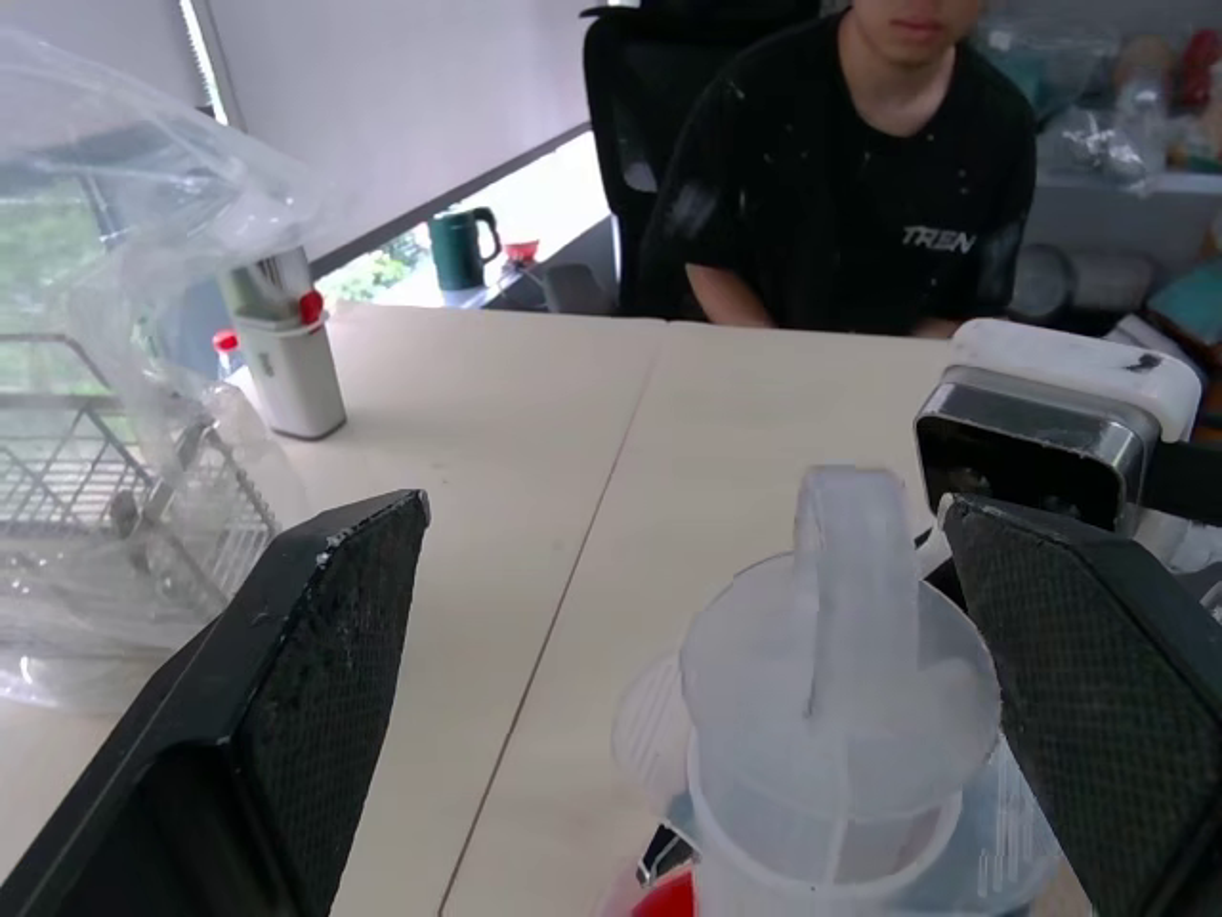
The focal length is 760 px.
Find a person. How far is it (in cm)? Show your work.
Pixel: (869, 172)
Endpoints: (672, 153), (1036, 173)
Apparent size = √((1036 - 672)² + (173 - 153)²) = 365 px
Actual size ≈ 43.7 cm
Distance = focal length · actual size / apparent size = 760 · 43.7 / 365 = 91.0 cm
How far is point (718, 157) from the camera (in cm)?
90.6
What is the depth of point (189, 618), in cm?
33.7
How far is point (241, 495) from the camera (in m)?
0.37
